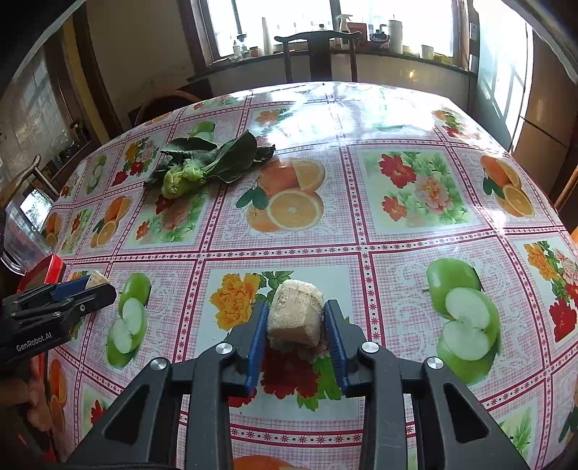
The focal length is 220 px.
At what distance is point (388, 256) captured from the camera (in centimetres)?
14.6

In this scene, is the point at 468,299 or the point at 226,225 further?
the point at 226,225

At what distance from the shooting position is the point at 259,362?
8.2 cm

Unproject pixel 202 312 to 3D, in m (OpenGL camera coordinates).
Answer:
(-0.064, -0.044, -0.140)

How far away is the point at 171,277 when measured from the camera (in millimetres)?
160

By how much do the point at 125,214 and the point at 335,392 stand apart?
0.300m

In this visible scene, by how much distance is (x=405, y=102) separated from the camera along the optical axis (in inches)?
9.93

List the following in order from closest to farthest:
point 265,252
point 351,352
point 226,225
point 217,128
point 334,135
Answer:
point 351,352
point 265,252
point 226,225
point 334,135
point 217,128

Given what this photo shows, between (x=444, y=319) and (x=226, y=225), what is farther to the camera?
(x=226, y=225)

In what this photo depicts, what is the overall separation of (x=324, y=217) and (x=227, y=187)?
0.353ft

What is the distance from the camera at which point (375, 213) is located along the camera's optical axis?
0.168 m

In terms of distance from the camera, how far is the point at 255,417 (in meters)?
0.096

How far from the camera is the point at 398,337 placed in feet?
0.369

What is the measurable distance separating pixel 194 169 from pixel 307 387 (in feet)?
0.719

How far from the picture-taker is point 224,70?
40.57 inches

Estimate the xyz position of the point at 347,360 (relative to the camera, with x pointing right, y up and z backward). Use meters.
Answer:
(0.019, -0.041, -0.073)

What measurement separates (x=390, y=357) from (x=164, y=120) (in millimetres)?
439

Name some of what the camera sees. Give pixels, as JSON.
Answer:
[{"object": "red box", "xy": [43, 273]}, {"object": "clear container", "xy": [25, 231]}]
